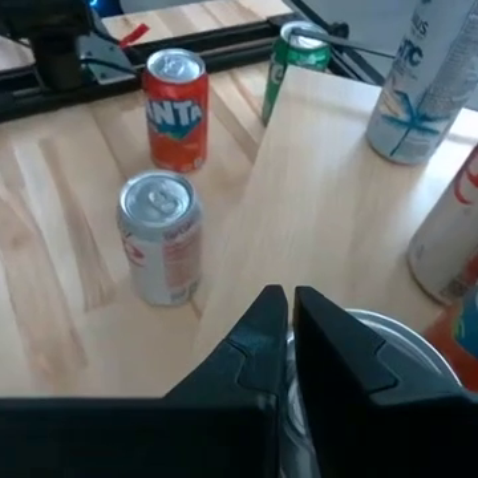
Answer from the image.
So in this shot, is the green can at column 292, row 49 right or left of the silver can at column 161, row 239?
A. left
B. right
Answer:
B
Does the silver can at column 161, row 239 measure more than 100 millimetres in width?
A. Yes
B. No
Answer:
B
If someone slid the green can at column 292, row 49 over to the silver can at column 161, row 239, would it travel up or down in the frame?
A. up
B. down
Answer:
B
